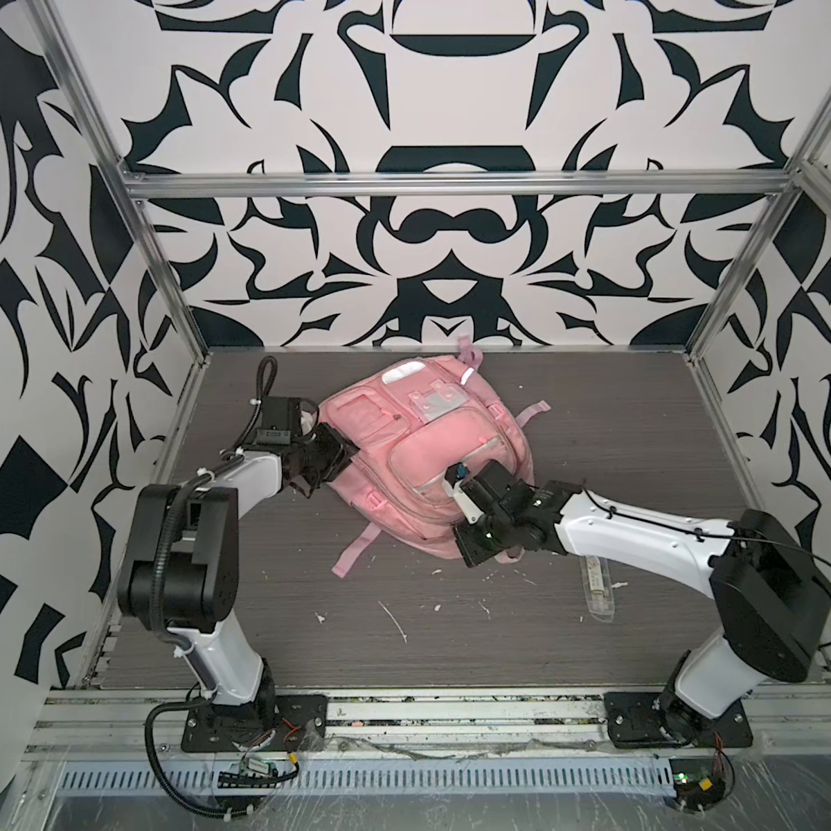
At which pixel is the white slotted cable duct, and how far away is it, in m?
(197, 780), 0.713 m
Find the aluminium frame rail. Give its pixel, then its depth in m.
(82, 725), 0.766 m
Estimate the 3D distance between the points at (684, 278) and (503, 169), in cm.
48.1
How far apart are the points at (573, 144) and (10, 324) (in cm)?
91.9
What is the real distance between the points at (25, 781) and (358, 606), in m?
0.49
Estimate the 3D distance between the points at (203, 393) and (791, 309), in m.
1.22
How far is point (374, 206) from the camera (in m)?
1.01
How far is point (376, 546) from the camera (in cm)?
93.3
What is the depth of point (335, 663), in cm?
81.3
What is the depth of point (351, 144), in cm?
92.1
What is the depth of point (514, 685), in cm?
79.6
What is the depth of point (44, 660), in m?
0.77
